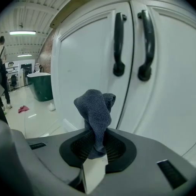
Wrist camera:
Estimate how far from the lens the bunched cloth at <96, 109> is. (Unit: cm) 7.5 centimeters
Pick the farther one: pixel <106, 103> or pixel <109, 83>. pixel <109, 83>
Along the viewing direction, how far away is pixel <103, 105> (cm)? 7.6 centimeters
